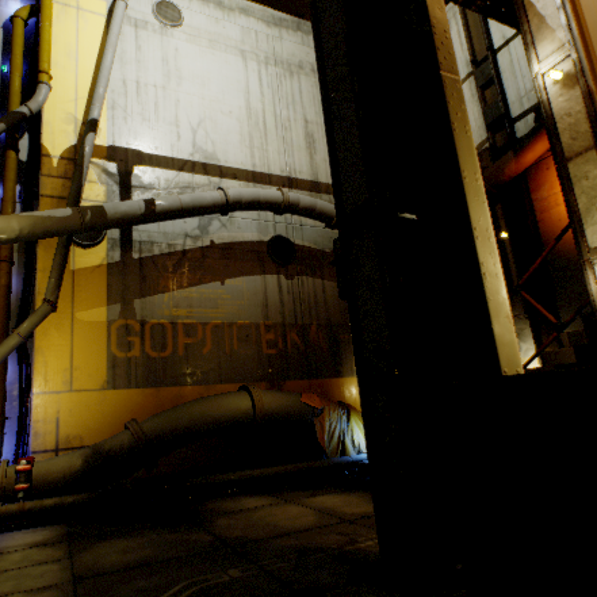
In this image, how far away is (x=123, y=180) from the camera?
9.47m

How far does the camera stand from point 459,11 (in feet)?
37.8

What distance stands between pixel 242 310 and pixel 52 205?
4.68 metres

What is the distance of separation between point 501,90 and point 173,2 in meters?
8.58

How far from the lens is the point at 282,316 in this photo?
10.6m

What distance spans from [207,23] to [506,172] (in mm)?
8682

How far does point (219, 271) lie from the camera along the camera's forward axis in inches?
398

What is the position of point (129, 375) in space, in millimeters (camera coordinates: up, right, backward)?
(-1582, -3495, -8462)

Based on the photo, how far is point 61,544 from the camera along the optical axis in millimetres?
4714

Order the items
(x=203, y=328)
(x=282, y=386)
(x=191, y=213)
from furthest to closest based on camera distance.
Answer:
1. (x=282, y=386)
2. (x=203, y=328)
3. (x=191, y=213)

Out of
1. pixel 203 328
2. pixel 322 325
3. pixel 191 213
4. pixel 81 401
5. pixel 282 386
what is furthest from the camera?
pixel 322 325

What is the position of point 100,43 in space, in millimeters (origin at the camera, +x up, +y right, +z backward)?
(6088, -4795, -10065)

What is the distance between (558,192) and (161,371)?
29.3ft

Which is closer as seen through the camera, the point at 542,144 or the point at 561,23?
the point at 561,23

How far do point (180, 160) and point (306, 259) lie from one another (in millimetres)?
3994

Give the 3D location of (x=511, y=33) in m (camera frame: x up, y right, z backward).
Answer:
(5.98, 4.69, -10.54)

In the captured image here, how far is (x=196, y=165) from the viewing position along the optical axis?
10.5 m

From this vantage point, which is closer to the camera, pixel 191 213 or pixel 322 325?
pixel 191 213

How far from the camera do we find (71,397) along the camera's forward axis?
7.83 meters

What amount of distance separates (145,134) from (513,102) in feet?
27.7

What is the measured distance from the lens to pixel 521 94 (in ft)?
33.6

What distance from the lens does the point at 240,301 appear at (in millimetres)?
10161
